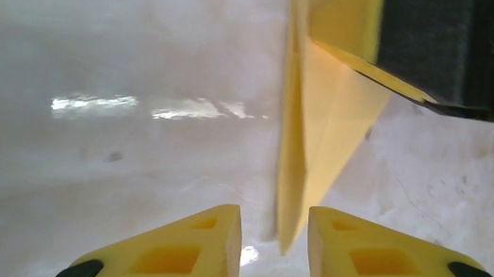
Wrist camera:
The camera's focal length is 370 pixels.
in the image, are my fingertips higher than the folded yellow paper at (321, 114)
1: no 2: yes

1: no

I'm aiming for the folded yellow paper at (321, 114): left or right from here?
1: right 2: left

1: right

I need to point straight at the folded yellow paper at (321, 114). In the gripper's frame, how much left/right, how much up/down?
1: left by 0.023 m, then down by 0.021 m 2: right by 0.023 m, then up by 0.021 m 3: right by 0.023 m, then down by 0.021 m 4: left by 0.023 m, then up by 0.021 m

3: right by 0.023 m, then down by 0.021 m

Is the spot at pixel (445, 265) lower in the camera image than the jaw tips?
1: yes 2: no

1: yes

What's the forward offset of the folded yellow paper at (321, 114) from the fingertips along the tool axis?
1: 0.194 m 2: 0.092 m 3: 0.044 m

2: 0.092 m

